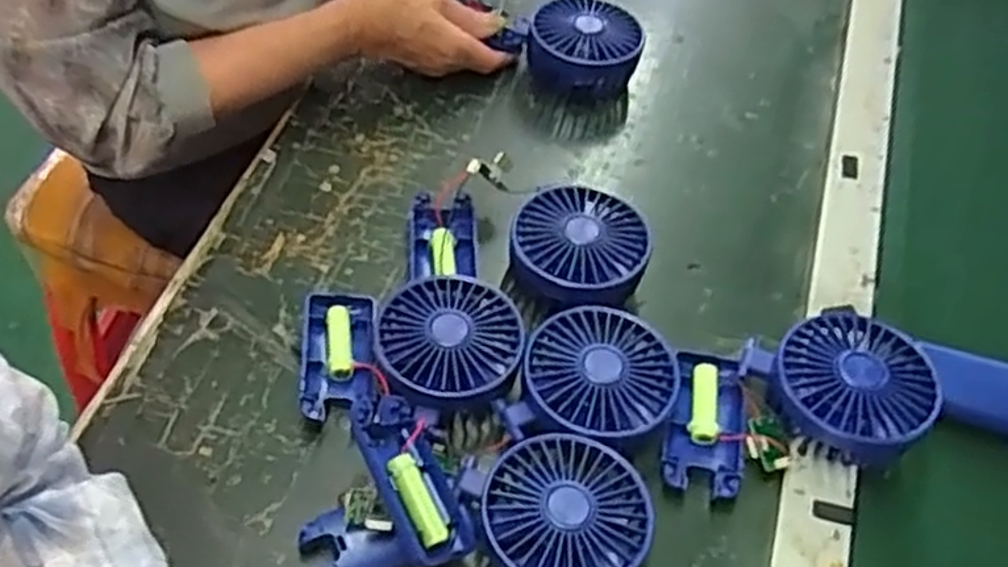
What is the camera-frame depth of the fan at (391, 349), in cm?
53.6
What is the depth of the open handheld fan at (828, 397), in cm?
52.2
